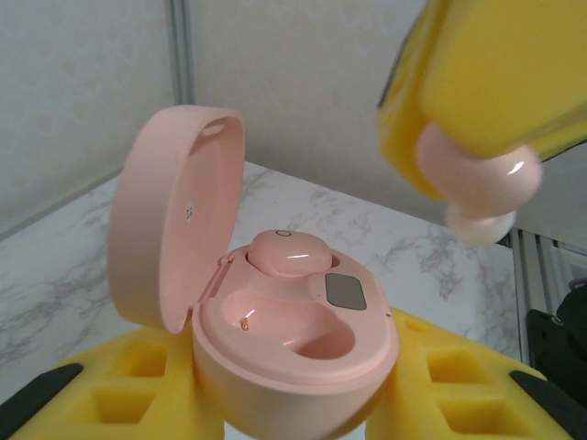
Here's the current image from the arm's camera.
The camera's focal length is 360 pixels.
Question: Before I go further, how long is the seated peach-pink earbud seen at column 284, row 254 (cm)?
Answer: ~2.2 cm

Question: Straight-line distance, the seated peach-pink earbud seen at column 284, row 254 to the lid seen at column 174, row 156 (cm)?
Answer: ~4.3 cm

Question: Find the depth of the seated peach-pink earbud seen at column 284, row 254. Give it in cm.
Answer: ~8.9 cm

